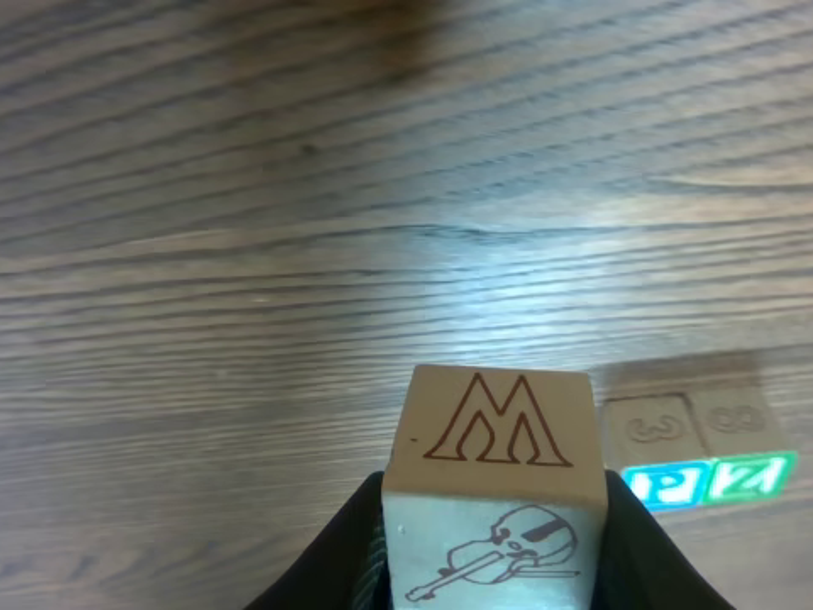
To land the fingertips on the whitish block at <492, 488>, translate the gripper 0.003 metres to the right, 0.016 metres up and 0.013 metres back.
